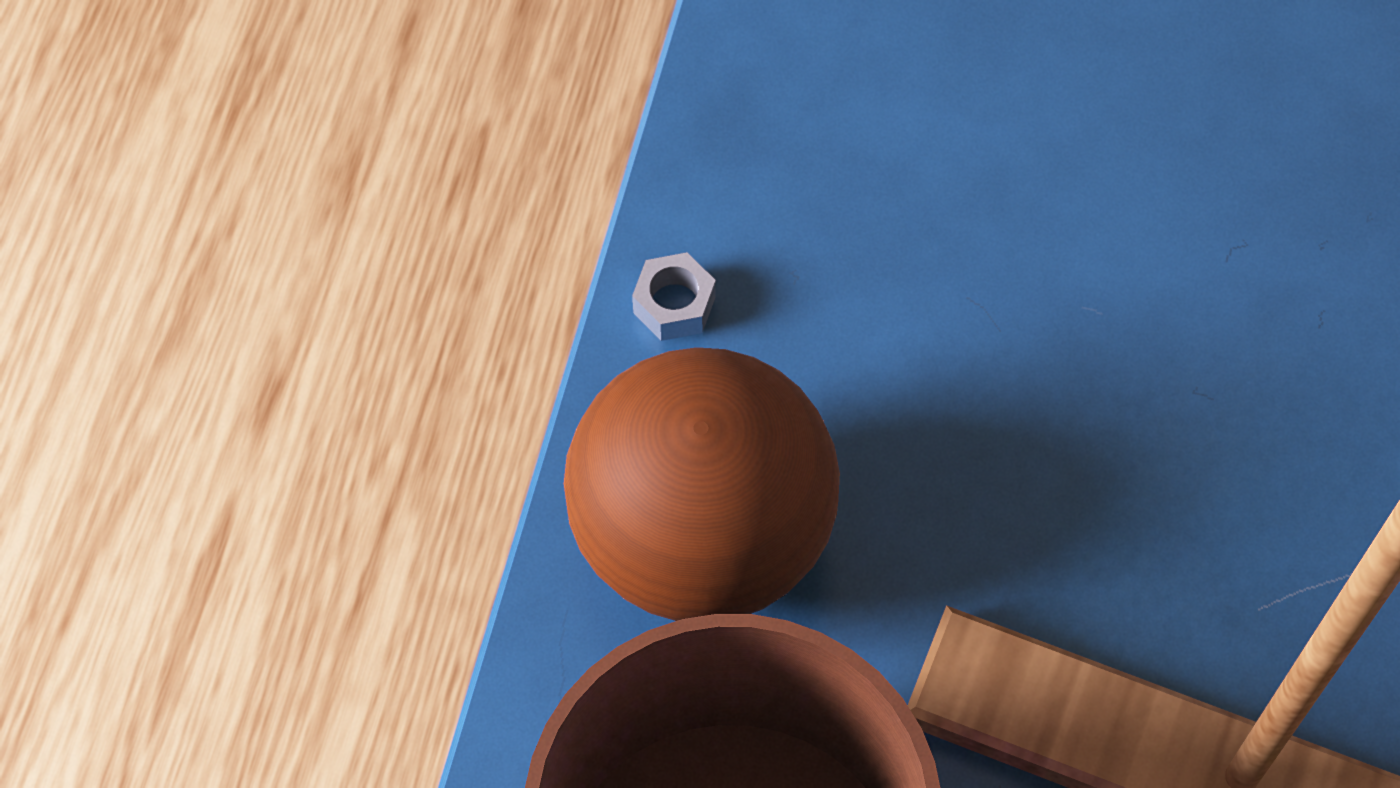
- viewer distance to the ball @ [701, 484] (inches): 22.3
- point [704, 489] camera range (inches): 22.3
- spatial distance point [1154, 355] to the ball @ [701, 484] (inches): 5.9
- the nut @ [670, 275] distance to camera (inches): 25.8
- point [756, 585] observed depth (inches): 22.8
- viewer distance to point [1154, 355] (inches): 25.6
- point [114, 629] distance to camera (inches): 58.2
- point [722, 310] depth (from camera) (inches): 25.9
